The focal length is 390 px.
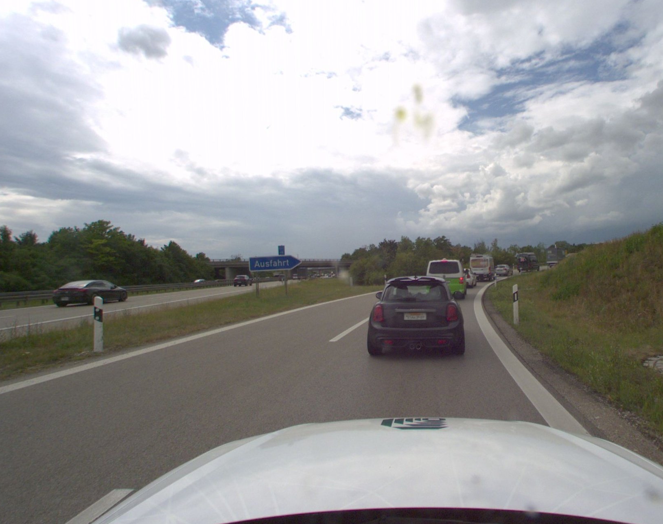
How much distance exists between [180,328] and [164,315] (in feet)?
13.3

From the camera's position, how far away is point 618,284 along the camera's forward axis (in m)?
12.4

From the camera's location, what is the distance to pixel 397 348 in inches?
275

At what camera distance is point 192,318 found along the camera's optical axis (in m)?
14.7

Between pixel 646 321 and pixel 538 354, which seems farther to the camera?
pixel 646 321

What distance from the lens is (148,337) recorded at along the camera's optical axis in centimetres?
1060

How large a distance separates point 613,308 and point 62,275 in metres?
69.9

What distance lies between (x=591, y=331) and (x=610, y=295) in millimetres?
5265

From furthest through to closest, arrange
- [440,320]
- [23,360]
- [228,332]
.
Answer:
[228,332] > [23,360] > [440,320]

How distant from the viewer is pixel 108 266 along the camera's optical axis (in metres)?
74.6

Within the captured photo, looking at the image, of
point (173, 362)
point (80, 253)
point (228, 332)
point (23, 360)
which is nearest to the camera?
point (173, 362)

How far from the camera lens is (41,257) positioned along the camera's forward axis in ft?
213

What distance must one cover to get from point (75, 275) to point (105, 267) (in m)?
10.0

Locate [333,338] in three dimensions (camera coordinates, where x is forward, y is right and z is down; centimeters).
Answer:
(907, 13, 170)

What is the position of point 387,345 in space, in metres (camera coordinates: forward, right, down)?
(6.65, 1.00, 1.41)

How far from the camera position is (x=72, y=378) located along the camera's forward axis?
6669mm

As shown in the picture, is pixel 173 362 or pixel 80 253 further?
pixel 80 253

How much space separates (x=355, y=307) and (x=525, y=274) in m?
37.9

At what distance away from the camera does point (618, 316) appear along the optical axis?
10.1m

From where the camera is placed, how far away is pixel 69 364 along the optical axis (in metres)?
7.72

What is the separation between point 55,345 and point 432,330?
8.54m

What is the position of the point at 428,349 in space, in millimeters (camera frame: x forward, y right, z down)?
(6939, 1795, 1579)

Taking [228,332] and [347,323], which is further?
[347,323]
